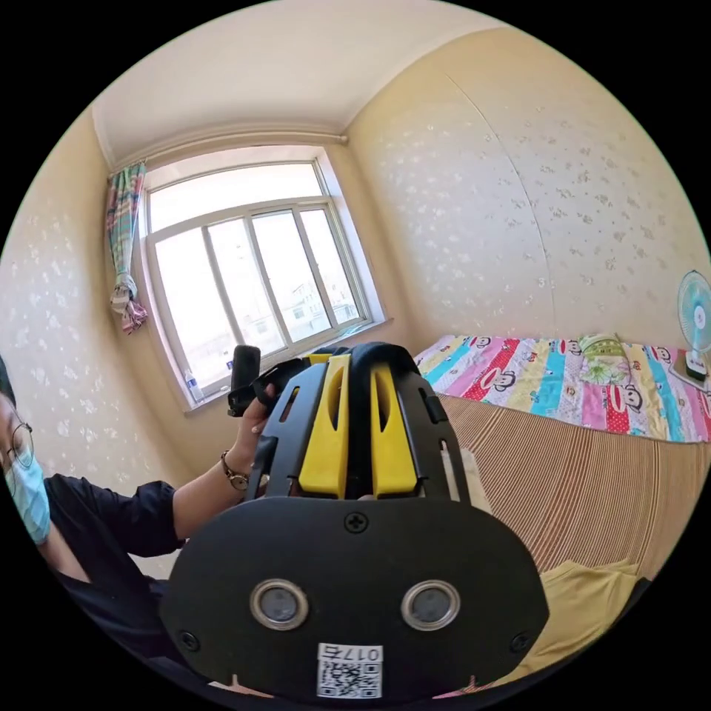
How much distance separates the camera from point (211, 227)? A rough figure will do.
The depth is 52 inches.
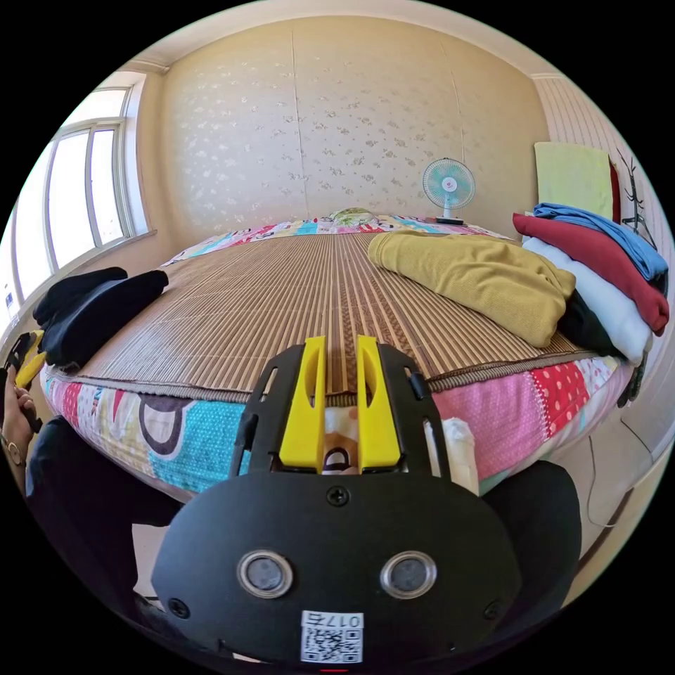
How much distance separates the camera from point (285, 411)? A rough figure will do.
The depth is 3 inches.
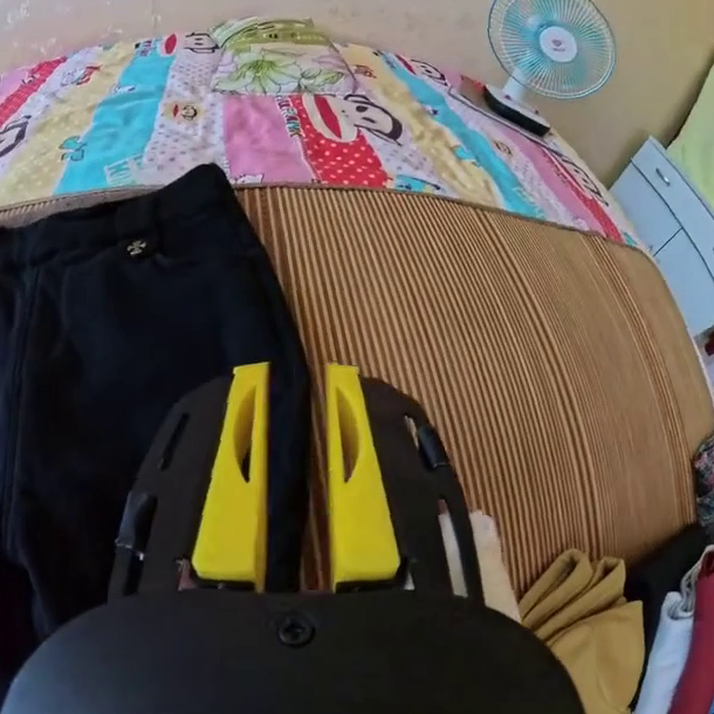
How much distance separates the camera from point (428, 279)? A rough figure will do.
The depth is 14 inches.
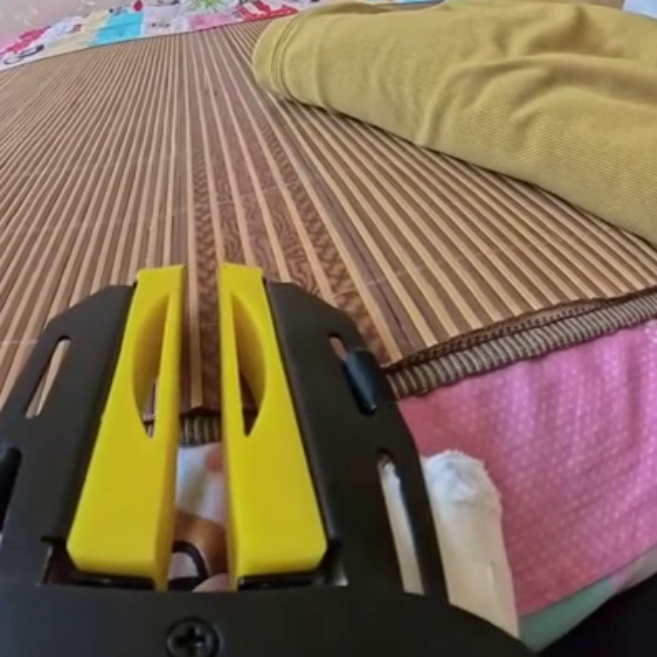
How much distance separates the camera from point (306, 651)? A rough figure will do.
The depth is 2 inches.
